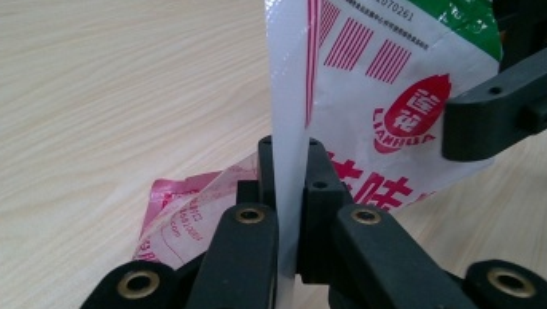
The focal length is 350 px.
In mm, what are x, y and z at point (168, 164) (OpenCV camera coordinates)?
(-72, 7, 234)

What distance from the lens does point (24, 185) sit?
7.94 inches

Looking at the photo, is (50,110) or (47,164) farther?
(50,110)

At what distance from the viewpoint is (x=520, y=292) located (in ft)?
0.184

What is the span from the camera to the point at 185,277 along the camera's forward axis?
0.068 meters

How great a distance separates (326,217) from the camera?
8.1cm

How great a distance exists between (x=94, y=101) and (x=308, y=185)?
0.241m

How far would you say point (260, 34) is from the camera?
396 mm

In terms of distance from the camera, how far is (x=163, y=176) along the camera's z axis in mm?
227

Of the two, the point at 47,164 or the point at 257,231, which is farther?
the point at 47,164

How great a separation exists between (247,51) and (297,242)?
307 mm

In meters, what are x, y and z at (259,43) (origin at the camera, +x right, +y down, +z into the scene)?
(-0.016, -0.120, 0.379)

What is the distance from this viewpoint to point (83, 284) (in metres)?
0.169

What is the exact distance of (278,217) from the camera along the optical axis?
78 mm

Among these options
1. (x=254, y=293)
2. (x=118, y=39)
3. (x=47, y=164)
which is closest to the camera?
(x=254, y=293)

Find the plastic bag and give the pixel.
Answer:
[373,77]

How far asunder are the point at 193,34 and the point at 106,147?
0.603 ft

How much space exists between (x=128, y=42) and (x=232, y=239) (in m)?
0.325
